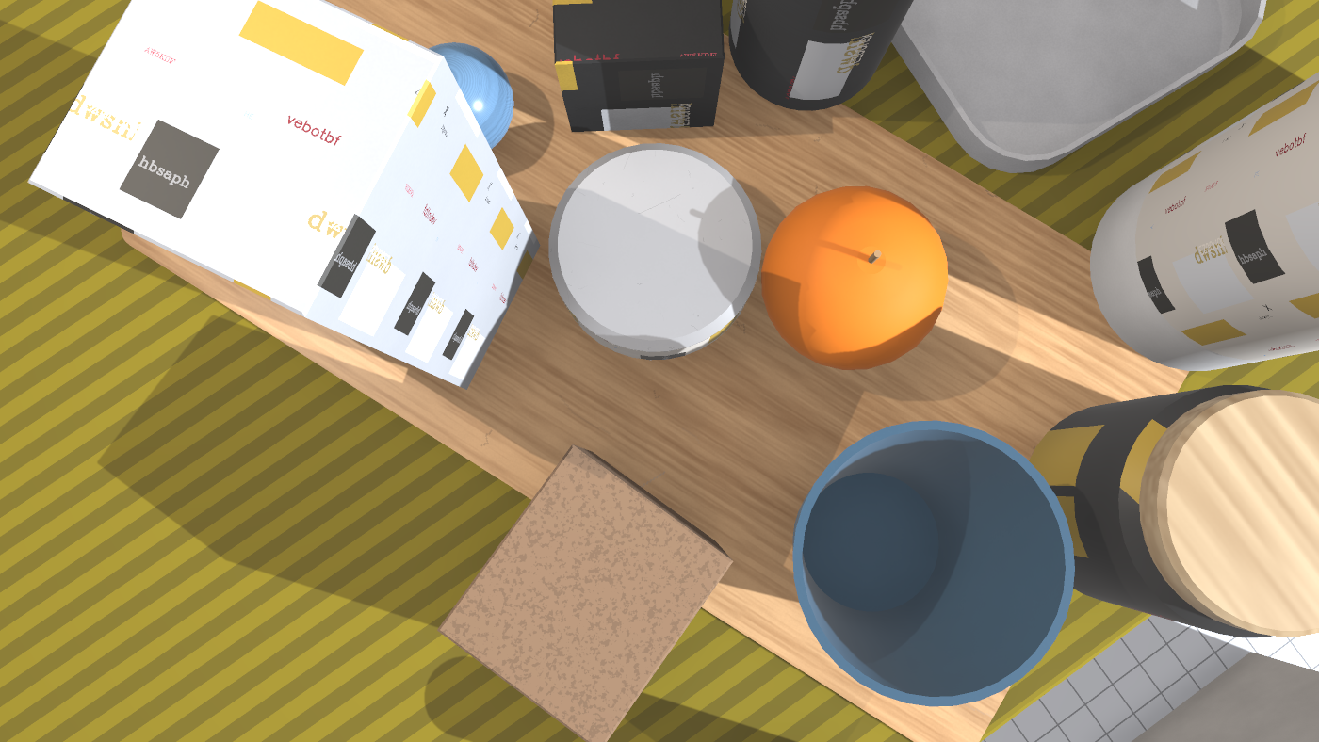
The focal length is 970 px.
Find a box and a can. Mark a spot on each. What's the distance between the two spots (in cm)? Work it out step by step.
Box: pixel (302, 170), depth: about 22.5 cm
Can: pixel (655, 250), depth: about 38.1 cm
Offset across the image: about 8.1 cm
Depth offset = 38.1 - 22.5 = 15.6 cm
Straight-line distance = sqrt(offset across the image^2 + depth offset^2) = sqrt(8.1^2 + 15.6^2) = 17.6 cm
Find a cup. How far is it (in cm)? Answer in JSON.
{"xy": [933, 563], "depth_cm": 39.9}
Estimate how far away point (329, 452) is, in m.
0.410
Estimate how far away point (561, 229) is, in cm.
38.2
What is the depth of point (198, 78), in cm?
22.7
